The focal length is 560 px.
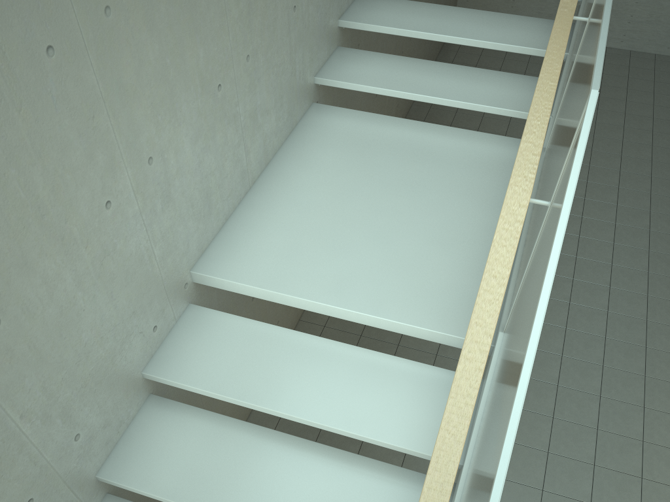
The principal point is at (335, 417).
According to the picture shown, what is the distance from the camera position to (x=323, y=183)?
10.4 ft

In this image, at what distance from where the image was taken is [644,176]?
5.97m

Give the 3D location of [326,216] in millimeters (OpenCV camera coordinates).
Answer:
(-48, -1086, 3007)

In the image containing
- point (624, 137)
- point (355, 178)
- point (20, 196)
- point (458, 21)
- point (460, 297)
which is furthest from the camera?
point (624, 137)

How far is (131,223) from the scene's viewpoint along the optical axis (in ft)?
7.24

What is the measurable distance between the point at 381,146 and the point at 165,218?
63.8 inches

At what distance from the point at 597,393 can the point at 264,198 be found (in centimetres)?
291

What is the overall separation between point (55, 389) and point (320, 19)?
9.57 ft

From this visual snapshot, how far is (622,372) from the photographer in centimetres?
443

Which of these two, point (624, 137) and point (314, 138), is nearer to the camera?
point (314, 138)

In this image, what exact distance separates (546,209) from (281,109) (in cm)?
195

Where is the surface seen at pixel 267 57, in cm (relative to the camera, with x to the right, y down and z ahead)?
(-35, -190, 293)

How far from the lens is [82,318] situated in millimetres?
2083

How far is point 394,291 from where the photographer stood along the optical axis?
2676 millimetres

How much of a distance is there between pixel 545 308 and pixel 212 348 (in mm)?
1687

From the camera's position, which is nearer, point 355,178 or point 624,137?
point 355,178

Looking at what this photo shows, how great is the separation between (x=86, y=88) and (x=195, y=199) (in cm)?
83

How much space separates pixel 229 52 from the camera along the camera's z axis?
8.39 feet

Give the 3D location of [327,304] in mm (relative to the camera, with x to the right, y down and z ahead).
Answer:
(-36, -535, 2628)

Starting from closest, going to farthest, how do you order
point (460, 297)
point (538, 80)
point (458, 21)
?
point (538, 80) < point (460, 297) < point (458, 21)

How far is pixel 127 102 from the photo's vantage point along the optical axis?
6.57ft

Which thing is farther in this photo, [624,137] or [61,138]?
[624,137]

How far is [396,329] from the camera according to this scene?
2.60 metres
